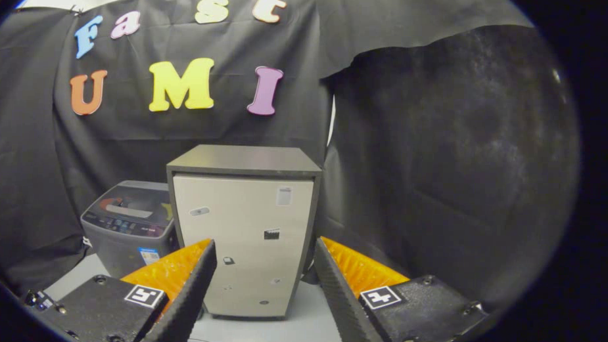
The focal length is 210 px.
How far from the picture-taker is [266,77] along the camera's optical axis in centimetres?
98.6

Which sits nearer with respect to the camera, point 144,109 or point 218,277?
point 218,277

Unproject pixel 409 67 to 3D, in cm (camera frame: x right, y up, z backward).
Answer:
(33.0, 33.4, -49.5)

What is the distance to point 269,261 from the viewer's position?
57.5 centimetres

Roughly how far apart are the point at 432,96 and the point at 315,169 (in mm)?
392

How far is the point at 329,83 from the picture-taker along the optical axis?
99.6cm

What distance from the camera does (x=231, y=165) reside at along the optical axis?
48.3 centimetres

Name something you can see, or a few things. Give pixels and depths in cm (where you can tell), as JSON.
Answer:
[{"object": "pale floor", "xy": [297, 331]}, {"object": "tall beige cabinet", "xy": [246, 235], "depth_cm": 52.4}, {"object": "small grey top-loading washing machine", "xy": [127, 224], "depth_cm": 49.2}]

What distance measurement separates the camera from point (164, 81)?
0.819m

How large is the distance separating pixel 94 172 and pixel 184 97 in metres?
0.821

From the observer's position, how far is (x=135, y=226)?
1.630 feet

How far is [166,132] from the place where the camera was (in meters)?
0.917

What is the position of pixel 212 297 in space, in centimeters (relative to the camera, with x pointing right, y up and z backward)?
(-30.8, -55.3, -59.3)

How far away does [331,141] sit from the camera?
1.106 metres

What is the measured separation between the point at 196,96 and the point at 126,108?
42.8 cm

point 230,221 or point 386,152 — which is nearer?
point 230,221

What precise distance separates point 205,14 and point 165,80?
0.502 m

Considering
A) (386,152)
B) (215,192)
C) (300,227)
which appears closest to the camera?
(215,192)
